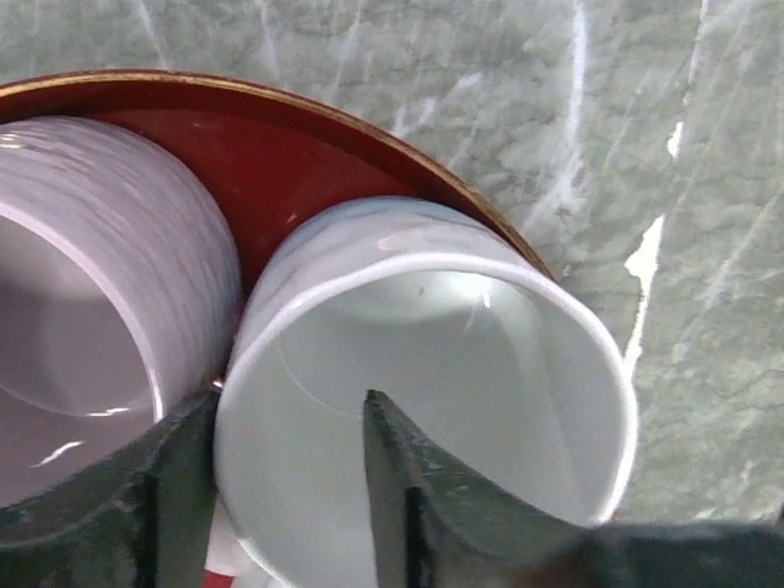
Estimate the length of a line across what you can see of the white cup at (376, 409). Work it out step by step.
True size ≈ 8.1 cm
Edges: (215, 438), (622, 366)
Size in pixels = √((622 − 215)² + (438 − 366)²) = 413 px
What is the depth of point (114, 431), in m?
0.208
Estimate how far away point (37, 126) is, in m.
0.161
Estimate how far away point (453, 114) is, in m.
0.192
